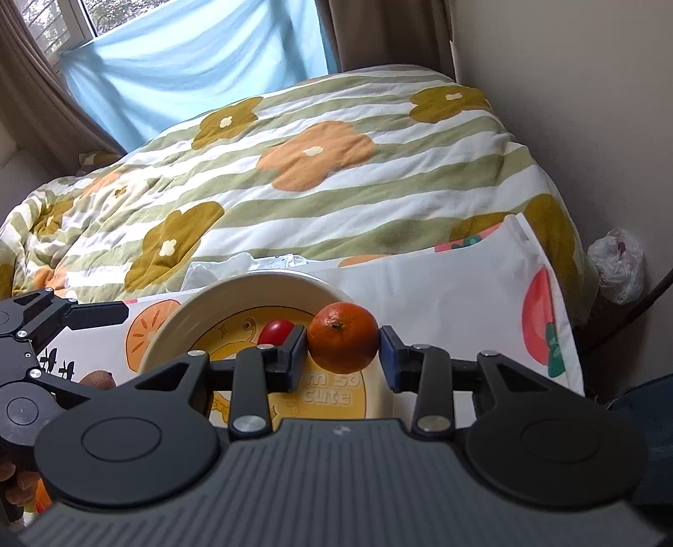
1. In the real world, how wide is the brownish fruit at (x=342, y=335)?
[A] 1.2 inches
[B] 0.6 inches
A
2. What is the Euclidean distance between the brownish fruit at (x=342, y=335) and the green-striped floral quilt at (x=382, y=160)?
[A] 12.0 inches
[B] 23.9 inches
B
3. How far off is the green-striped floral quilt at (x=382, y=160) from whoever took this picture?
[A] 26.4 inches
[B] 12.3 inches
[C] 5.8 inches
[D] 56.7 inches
A
